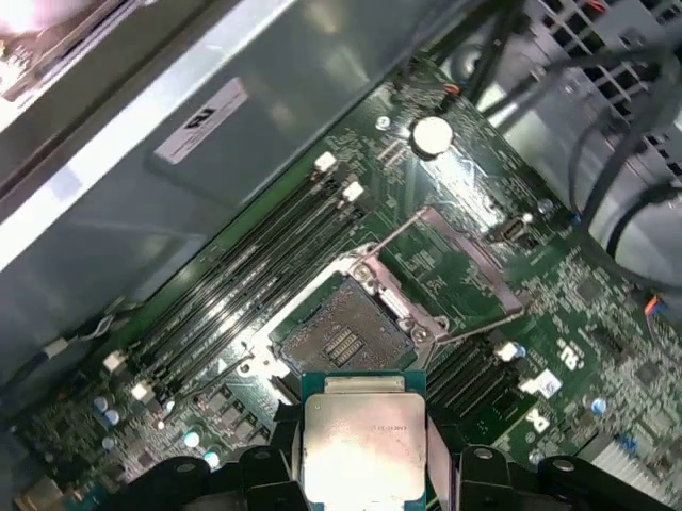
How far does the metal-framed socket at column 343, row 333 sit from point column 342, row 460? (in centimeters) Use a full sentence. The real-world distance between point column 342, row 460 and the metal-framed socket at column 343, row 333 is approximately 8.8 cm.
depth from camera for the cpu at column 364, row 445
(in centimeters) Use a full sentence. The range from the camera to the cpu at column 364, row 445 is 14.8 cm.
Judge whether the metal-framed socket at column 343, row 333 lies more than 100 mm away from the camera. yes
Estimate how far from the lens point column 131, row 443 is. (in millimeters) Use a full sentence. From the lens, point column 131, row 443 is about 231 mm away.
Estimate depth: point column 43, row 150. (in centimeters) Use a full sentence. In camera coordinates, point column 43, row 150 has a depth of 8.0 cm.
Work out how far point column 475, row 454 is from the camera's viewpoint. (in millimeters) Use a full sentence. The estimated depth of point column 475, row 454 from the camera is 109 mm.
